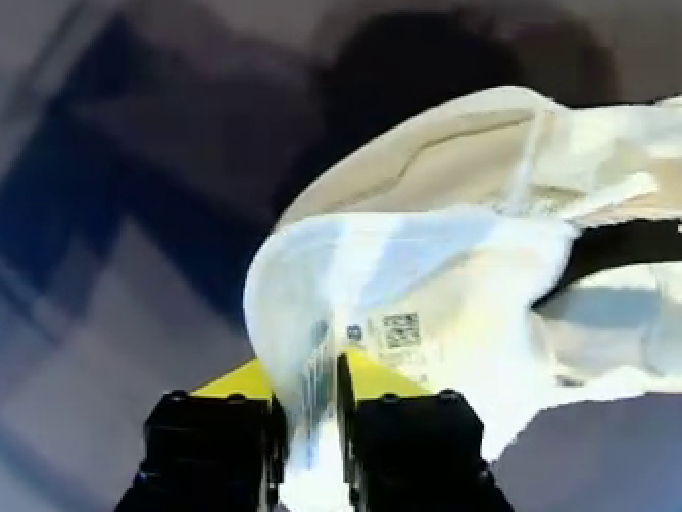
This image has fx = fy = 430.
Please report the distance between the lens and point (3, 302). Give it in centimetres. It's 23.5 centimetres away.
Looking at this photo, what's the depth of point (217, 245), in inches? 8.1 inches from the camera.
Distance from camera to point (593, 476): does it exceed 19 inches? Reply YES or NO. NO
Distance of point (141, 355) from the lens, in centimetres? Estimated at 23.4 centimetres.
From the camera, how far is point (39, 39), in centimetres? Roughly 17.3 centimetres from the viewpoint.
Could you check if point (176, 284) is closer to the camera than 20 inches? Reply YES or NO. YES
